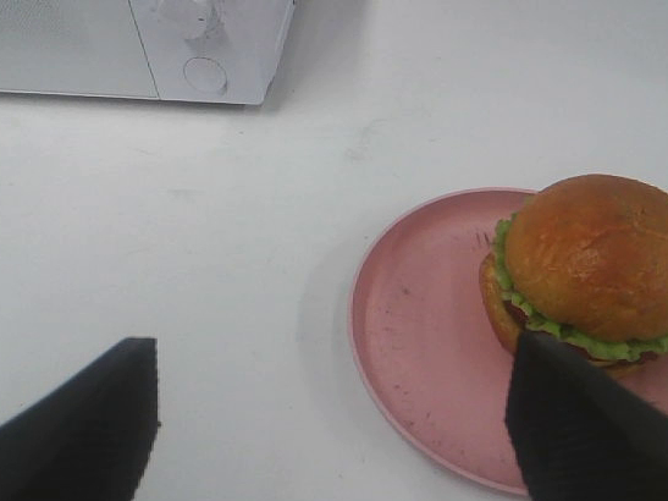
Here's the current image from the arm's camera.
[request] Estimate depth: the spot at pixel (196, 214). Report lengths in metres.
[reply] 0.467 meters
[request] If I'm looking through this camera, how far away is the pink plate seen at (431, 343) in metres?
[reply] 0.388 meters
[request] What's the camera's distance to the spot at pixel (407, 466) in metres?
[reply] 0.349 meters
[request] Identify the one closer to the camera: the spot at pixel (531, 9) or the spot at pixel (666, 124).
[reply] the spot at pixel (666, 124)
[request] If I'm looking through this camera, how far away is the spot at pixel (642, 36) in metres?
[reply] 0.590 meters
[request] distance from camera to the spot at pixel (341, 172) in metres?
[reply] 0.488 meters
[request] What is the depth value of the spot at pixel (519, 423) in metres?
[reply] 0.118 meters
